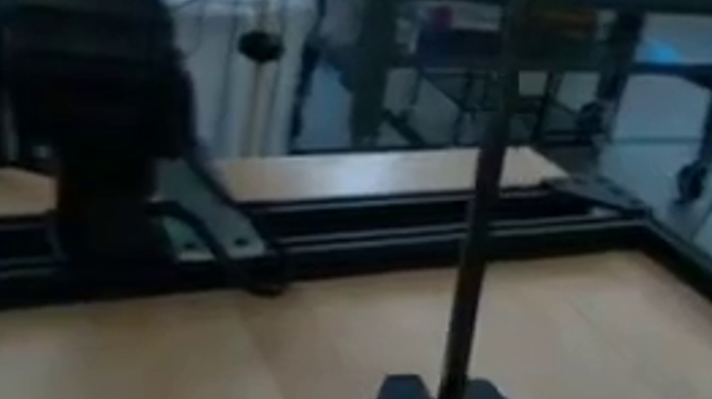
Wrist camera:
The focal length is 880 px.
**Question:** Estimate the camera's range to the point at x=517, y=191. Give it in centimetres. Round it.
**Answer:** ~65 cm.

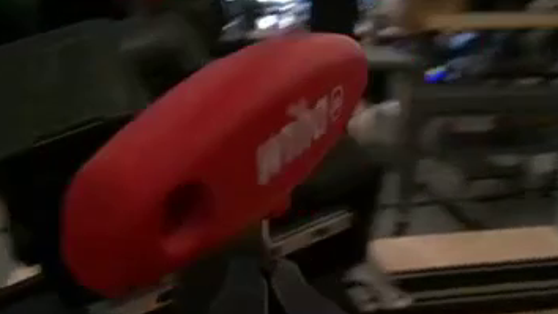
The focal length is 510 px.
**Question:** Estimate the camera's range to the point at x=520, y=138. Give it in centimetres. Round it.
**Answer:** ~250 cm.

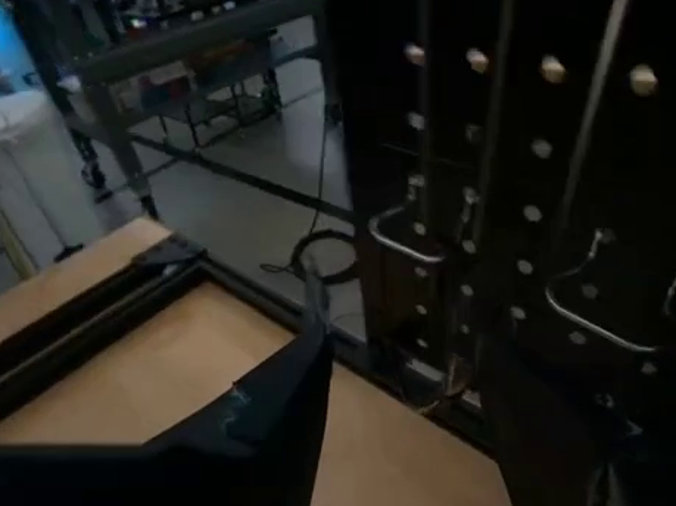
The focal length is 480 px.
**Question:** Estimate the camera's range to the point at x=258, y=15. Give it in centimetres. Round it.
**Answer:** ~213 cm.

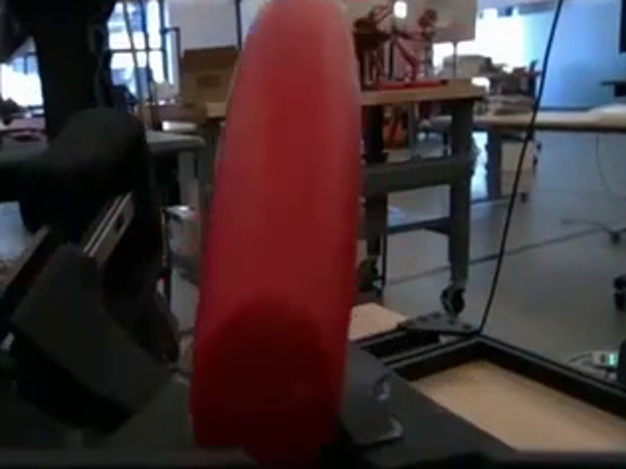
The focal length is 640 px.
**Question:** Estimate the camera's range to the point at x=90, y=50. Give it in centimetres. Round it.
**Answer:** ~38 cm.

